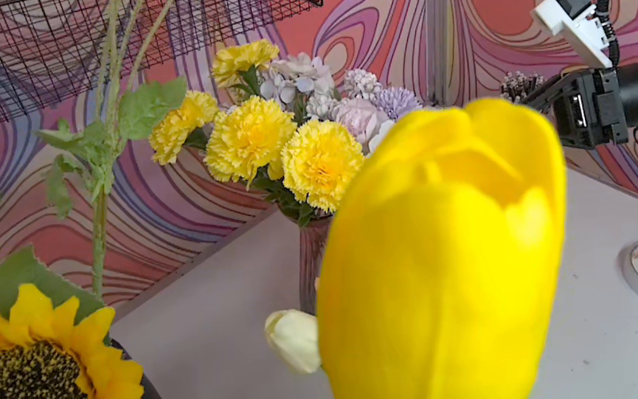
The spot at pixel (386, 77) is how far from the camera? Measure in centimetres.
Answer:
Approximately 99.1 cm.
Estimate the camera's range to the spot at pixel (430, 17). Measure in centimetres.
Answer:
Looks like 98.3 cm.
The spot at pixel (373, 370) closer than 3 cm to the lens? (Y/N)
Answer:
N
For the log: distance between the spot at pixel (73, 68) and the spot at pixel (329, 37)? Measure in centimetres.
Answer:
Straight line: 39.7 cm.
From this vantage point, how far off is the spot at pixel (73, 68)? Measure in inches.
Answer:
I'd say 25.3 in.
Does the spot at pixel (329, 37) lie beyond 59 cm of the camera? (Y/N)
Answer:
Y
